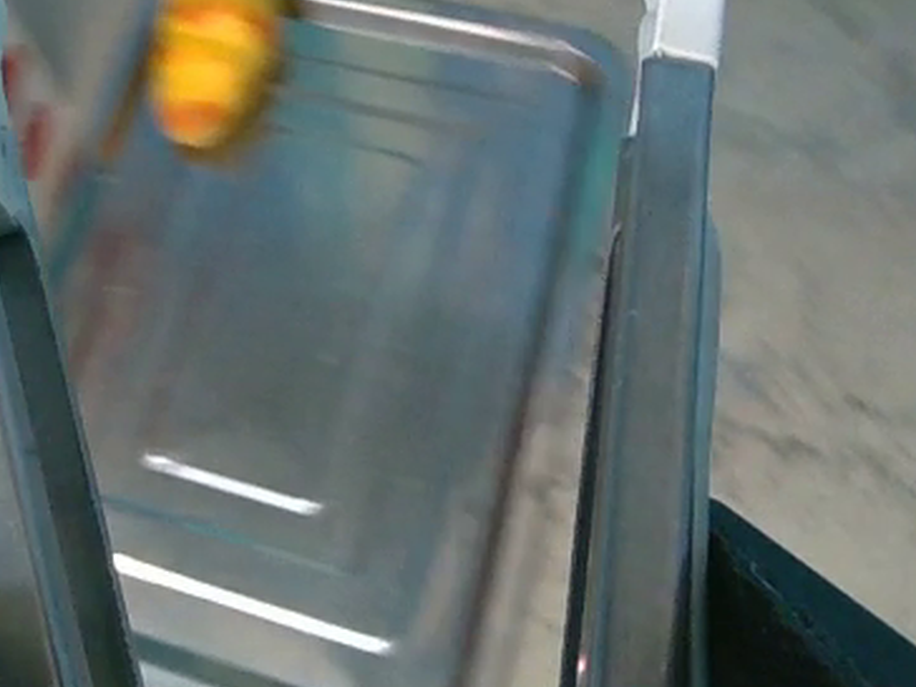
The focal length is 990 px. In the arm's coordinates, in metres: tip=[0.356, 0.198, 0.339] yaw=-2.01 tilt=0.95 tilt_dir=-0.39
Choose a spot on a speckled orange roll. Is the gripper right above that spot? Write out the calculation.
Speckled orange roll: at (215, 56)
Going straight down, the gripper lands at: (420, 672)
Offset right in the image ≈ -0.087 m
Offset up in the image ≈ 0.274 m
Image right, in the arm's axes = (cos(yaw), sin(yaw)) = (cos(-2.01), sin(-2.01)) = (-0.425, -0.905)
Image up, in the arm's axes = (-sin(yaw), cos(yaw)) = (0.905, -0.425)
Move = offset right × image right + offset up × image up = -0.087 × (-0.425, -0.905) + 0.274 × (0.905, -0.425) = (0.285, -0.038) m
Goal = tip + move = (0.356, 0.198) + (0.285, -0.038) = (0.641, 0.160) m
Length of the move = √(0.285² + (-0.038)²) = 0.288 m
Lined up (within 0.02 m)? 0.288 ≥ 0.02, so no
